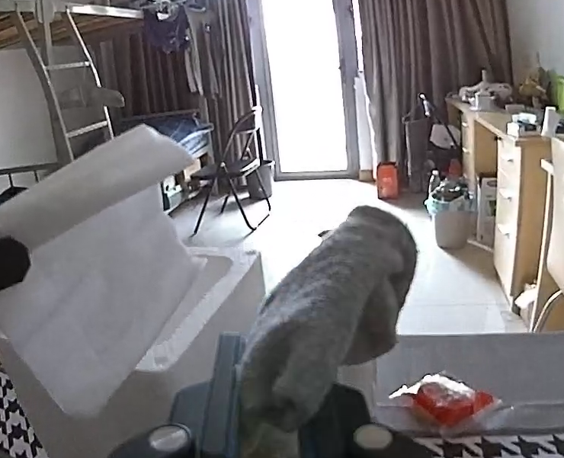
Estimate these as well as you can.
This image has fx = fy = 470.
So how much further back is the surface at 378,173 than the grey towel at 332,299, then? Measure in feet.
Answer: 11 ft
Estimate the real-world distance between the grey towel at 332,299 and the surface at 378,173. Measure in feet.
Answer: 11 ft
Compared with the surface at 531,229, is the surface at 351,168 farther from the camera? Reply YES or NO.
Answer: YES
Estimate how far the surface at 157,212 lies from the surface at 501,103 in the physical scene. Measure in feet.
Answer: 9 ft
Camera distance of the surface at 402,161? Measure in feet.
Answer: 12 ft
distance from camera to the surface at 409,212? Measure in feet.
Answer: 10 ft
